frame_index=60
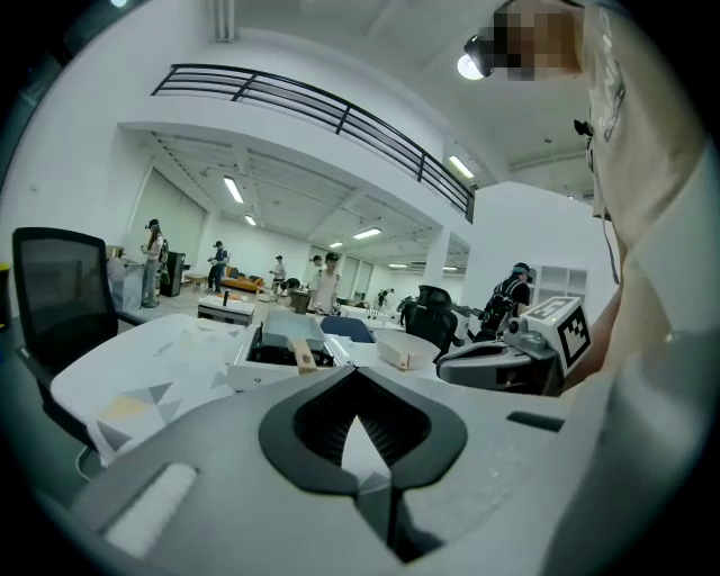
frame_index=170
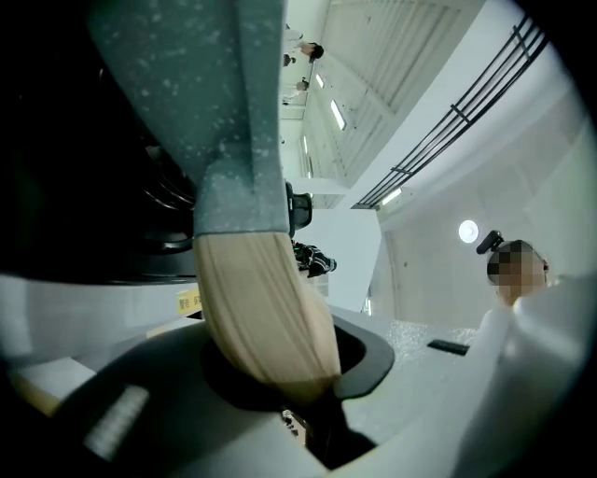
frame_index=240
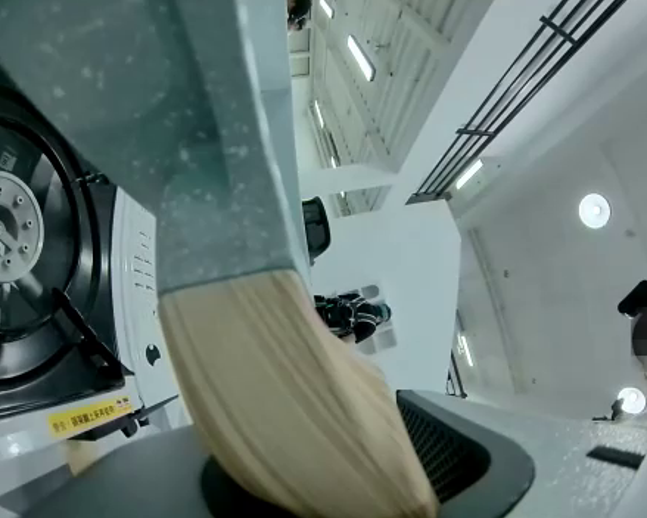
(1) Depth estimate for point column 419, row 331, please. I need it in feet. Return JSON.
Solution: {"result_ft": 10.0}
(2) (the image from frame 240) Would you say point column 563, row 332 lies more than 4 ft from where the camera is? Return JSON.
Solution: {"result": true}
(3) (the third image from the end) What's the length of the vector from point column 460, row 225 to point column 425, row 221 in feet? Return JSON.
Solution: {"result_ft": 2.6}
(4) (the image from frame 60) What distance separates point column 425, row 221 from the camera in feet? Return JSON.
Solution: {"result_ft": 8.7}
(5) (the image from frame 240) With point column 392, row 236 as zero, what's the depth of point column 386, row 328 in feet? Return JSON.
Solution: {"result_ft": -1.5}
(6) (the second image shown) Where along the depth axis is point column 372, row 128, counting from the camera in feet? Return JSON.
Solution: {"result_ft": 6.5}
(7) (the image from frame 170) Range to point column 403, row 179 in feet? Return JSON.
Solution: {"result_ft": 8.3}
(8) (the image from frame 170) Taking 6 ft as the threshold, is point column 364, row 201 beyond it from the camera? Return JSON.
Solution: {"result": true}
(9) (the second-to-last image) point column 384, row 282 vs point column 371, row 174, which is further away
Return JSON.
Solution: {"result": "point column 384, row 282"}
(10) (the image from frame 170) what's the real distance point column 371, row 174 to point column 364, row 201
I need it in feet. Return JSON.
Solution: {"result_ft": 5.0}
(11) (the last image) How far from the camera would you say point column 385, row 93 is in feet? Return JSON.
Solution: {"result_ft": 9.1}
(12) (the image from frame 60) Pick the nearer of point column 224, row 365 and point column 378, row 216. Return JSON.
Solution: {"result": "point column 224, row 365"}
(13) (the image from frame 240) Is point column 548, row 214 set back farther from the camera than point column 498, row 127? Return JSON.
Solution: {"result": true}
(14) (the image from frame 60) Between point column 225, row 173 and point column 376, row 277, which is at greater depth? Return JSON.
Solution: {"result": "point column 376, row 277"}
